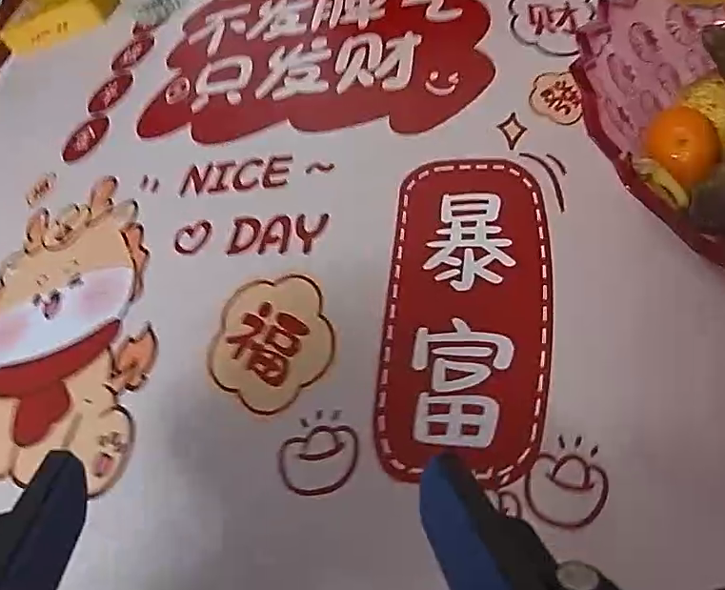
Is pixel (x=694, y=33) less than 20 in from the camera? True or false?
True.
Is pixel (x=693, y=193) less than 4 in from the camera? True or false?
False.
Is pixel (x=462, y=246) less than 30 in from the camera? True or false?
True.
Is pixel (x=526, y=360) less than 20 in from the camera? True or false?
True.
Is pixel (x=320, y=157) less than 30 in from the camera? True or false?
True.
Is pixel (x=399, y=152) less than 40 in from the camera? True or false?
True.
